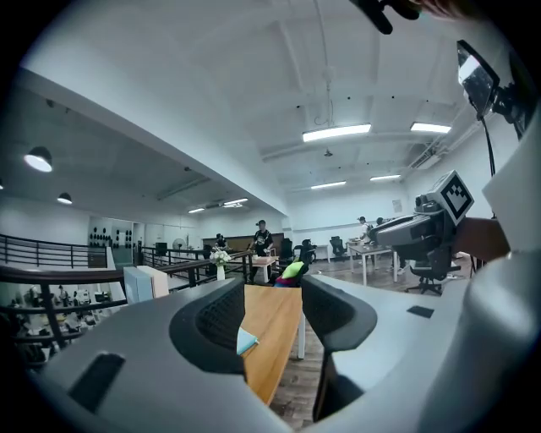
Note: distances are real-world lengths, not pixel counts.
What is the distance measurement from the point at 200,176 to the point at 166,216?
8.874ft

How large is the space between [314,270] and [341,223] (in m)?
2.274

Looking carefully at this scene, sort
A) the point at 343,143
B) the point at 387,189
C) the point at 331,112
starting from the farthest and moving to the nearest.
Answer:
the point at 387,189 > the point at 343,143 > the point at 331,112

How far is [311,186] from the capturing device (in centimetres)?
453.8

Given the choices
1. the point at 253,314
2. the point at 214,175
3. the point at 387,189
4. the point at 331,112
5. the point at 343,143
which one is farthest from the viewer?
the point at 387,189

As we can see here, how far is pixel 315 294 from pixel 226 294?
0.058 metres

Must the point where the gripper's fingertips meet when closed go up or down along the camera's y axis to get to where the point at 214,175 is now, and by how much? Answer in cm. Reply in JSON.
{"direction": "up", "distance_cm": 61.6}

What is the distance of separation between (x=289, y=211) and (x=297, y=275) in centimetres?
423.2

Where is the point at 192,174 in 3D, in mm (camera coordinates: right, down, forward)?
(-2596, -1339, 3742)

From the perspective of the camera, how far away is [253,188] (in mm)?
2663

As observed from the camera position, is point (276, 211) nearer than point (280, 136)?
No

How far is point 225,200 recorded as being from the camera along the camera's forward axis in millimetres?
5561

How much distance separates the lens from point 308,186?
4.839 m

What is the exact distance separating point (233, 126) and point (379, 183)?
5836 mm

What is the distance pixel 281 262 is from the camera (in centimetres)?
280.8

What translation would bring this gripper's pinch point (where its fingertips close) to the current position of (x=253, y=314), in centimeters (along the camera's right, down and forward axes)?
(-11.4, 54.5, 54.3)

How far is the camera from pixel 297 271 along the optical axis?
1.346 m

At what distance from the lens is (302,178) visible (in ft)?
15.418

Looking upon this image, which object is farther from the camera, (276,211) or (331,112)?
(276,211)

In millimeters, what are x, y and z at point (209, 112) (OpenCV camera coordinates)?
(-930, -1560, 1511)

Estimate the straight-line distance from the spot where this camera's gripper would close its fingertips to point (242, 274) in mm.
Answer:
2526

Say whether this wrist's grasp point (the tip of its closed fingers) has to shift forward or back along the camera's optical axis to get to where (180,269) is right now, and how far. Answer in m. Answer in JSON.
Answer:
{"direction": "forward", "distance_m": 0.906}

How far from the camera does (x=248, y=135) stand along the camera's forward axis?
2.662m

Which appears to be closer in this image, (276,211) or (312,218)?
(276,211)

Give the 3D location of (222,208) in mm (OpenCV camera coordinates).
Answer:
(-2243, -306, 5746)

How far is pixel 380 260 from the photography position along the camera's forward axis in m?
3.518

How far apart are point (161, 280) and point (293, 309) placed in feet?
2.368
